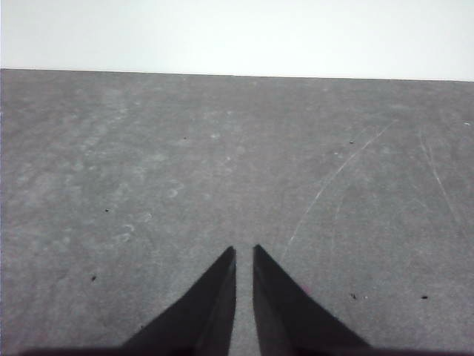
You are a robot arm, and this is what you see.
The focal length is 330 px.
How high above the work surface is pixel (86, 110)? around 0 mm
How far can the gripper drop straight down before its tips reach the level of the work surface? around 118 mm
